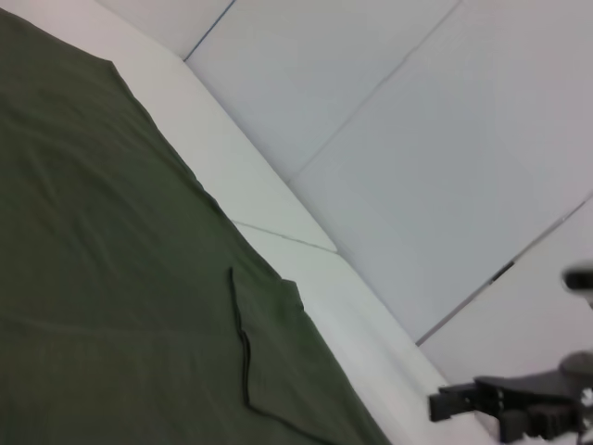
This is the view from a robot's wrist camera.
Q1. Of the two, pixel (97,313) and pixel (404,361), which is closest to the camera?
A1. pixel (97,313)

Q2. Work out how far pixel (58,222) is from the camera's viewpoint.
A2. 15.2 inches

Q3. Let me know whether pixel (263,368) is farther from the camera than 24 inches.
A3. no

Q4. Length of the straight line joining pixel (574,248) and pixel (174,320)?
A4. 23.9 inches

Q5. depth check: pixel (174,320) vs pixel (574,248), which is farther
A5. pixel (574,248)

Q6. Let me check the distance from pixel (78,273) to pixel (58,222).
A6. 1.9 inches

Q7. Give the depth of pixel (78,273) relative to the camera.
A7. 14.1 inches

